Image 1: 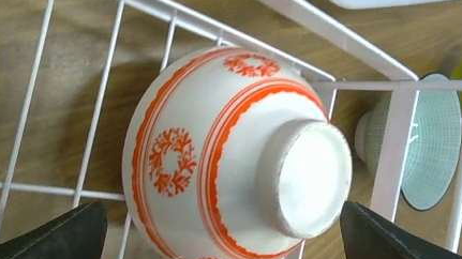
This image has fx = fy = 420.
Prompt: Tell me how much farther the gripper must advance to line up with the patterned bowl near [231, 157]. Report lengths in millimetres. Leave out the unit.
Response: 20

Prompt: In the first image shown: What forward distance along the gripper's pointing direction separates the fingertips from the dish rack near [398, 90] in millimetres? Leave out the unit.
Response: 83

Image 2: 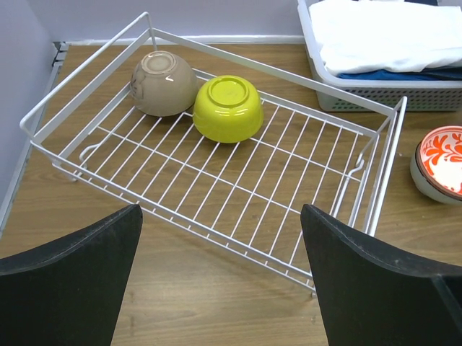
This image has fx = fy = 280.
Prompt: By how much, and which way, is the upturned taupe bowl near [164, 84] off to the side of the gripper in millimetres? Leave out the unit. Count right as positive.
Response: -95

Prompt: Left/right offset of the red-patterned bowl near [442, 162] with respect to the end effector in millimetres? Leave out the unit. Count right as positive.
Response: +330

